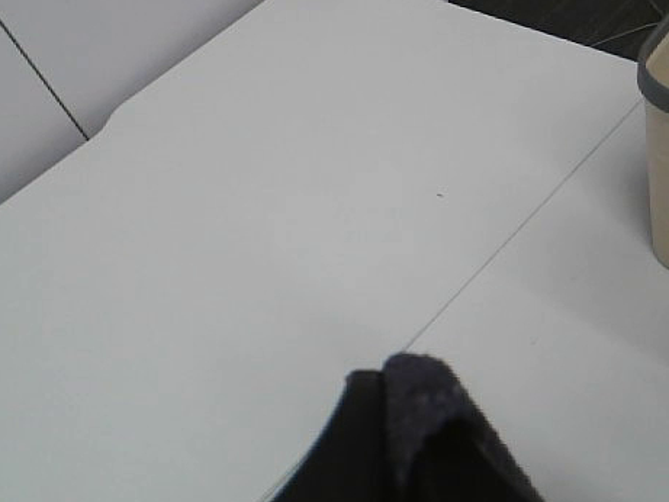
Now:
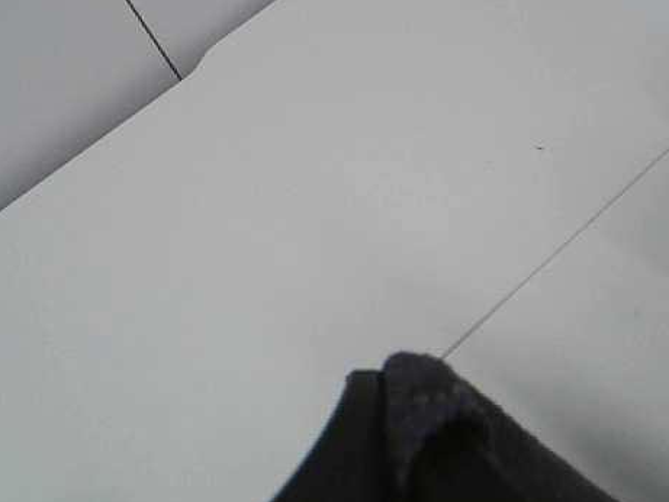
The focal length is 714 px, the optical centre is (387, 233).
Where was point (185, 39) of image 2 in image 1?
[92, 99]
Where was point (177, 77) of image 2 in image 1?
[84, 137]
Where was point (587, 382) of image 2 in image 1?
[491, 411]
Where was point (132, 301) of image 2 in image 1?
[41, 363]
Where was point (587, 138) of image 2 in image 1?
[481, 185]
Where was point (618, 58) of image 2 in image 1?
[506, 111]
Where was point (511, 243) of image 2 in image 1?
[417, 285]
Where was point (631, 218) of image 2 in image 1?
[524, 257]
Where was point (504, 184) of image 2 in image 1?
[408, 230]
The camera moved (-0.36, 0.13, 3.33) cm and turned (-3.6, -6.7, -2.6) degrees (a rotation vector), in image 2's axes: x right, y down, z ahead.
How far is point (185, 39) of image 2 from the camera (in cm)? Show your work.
In image 1: (92, 99)
Lens distortion: small
Corrected for the turn = (92, 99) rotated by (3.6, 6.7, 2.6) degrees = (189, 47)
Parallax in y = 47 − 39 = 8 px, too small to triangulate
Estimated depth ≈ 94.9 cm
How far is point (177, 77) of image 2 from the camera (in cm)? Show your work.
In image 1: (84, 137)
Lens distortion: small
Corrected for the turn = (84, 137) rotated by (3.6, 6.7, 2.6) degrees = (181, 84)
Parallax in y = 84 − 77 = 7 px, too small to triangulate
Estimated depth ≈ 97.3 cm
